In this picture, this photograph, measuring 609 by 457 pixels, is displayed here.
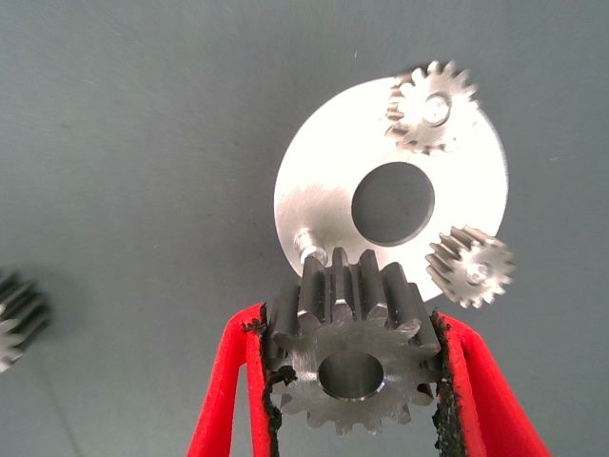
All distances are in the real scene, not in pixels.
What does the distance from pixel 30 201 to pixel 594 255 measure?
36.4cm

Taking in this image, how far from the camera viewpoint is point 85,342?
0.786 feet

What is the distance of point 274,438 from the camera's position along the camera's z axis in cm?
6.8

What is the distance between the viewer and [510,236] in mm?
246

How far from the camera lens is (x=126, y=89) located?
0.195 metres

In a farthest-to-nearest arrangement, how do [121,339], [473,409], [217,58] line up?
[121,339] > [217,58] > [473,409]

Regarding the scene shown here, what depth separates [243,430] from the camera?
0.884 feet

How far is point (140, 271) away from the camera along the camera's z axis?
0.228m

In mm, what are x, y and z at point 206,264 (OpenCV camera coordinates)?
(-64, 19, 231)

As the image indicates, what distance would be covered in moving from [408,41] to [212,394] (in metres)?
0.204

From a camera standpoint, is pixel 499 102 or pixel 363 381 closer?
pixel 363 381

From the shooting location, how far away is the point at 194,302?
239 millimetres

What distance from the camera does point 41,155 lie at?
20.0cm

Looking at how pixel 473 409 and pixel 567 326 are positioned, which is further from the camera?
pixel 567 326

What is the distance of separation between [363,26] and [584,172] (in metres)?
0.170

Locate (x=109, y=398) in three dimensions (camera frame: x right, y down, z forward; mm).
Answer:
(-140, 115, 256)

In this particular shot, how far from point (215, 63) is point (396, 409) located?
185 millimetres

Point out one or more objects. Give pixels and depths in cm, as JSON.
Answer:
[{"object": "larger gear", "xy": [16, 319], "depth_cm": 21.0}, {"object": "smaller gear", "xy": [354, 354], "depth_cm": 8.8}, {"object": "round steel plate", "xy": [320, 185], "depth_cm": 21.8}]
